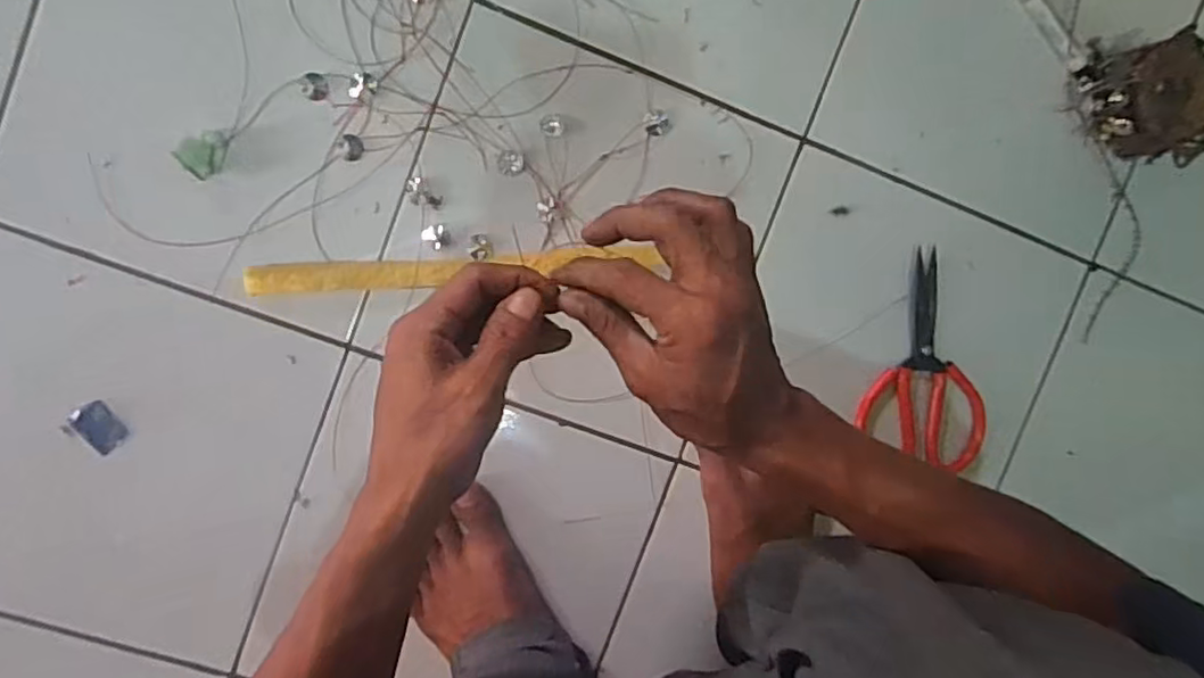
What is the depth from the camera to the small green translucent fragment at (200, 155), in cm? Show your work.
Edge pixels: (171, 152), (228, 152)
Real span parallel to the image plane ≈ 4.4 cm
Span in pixels = 228 - 171 = 57 px
Focal length ≈ 710 px
Depth = focal length · real span / span in pixels = 710 · 4.4 / 57 = 54.8 cm
